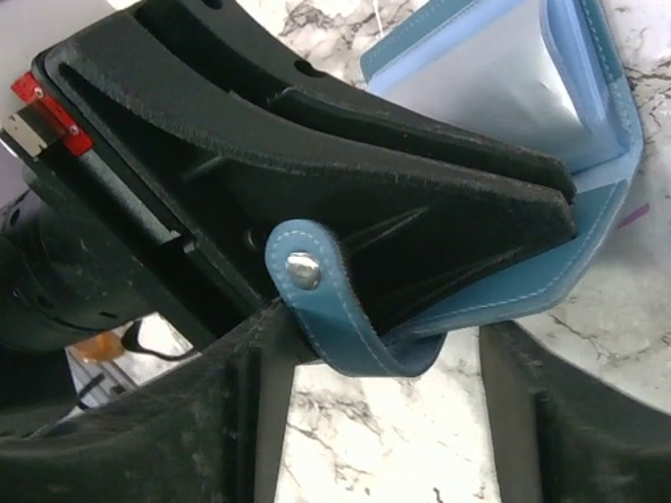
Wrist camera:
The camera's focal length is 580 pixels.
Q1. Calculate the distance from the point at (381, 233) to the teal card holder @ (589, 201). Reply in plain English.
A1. That's roughly 2.3 in.

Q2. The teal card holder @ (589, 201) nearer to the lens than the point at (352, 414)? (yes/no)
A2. yes

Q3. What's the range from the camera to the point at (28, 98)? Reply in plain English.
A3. Roughly 5.4 in from the viewpoint.

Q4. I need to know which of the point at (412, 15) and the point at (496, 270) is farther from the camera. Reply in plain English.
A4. The point at (412, 15) lies farther out.

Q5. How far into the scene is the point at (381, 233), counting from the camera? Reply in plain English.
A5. Roughly 5.8 in from the viewpoint.

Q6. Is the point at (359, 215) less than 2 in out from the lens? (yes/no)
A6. no

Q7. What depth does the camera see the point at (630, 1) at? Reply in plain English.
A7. Roughly 6.3 in.

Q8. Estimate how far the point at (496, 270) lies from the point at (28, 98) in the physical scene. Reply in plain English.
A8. I'd say 4.6 in.

